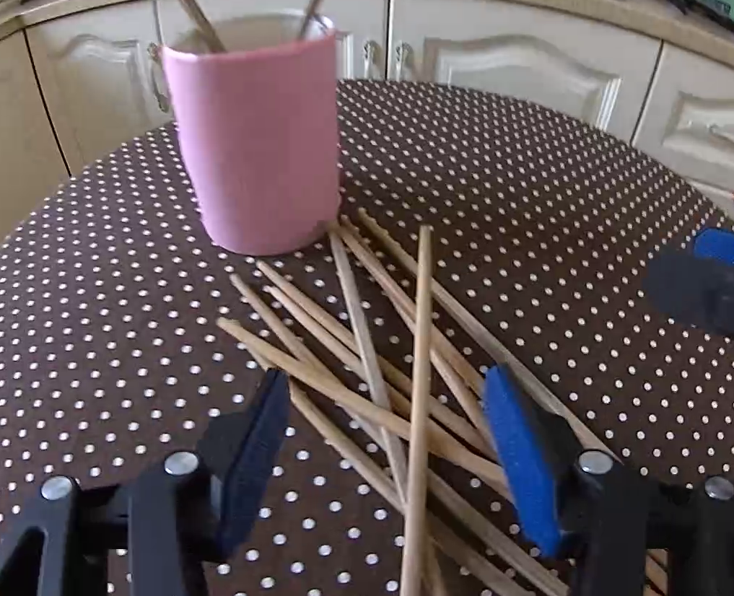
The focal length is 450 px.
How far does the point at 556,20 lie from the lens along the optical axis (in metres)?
0.485

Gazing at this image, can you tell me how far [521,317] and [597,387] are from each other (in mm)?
50

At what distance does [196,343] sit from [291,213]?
78 mm

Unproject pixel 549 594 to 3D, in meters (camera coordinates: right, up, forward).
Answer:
(0.062, -0.106, 0.121)

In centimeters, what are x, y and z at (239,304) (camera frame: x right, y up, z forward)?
(-6.2, -0.4, 20.8)

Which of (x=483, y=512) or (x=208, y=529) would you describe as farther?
(x=483, y=512)

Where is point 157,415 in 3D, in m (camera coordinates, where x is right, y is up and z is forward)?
(-0.089, -0.051, 0.170)

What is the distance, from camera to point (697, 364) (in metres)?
0.182

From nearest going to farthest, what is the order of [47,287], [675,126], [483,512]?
[483,512], [47,287], [675,126]

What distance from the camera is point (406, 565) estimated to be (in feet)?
0.411

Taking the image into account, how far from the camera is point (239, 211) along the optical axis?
0.211 metres

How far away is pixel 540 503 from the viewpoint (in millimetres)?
73

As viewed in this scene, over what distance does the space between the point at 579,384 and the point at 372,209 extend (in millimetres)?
149

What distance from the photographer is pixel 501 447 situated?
102 mm

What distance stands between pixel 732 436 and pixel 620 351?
0.257ft

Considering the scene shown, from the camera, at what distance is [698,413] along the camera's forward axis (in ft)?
0.540

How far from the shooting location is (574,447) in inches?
3.20

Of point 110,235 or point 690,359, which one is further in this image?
point 110,235

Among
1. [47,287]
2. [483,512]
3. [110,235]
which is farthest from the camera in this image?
[110,235]

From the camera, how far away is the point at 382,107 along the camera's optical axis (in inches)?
13.57

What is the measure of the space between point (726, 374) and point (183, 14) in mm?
821

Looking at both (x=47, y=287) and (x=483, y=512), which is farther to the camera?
(x=47, y=287)

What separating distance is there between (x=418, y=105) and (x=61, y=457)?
352 millimetres
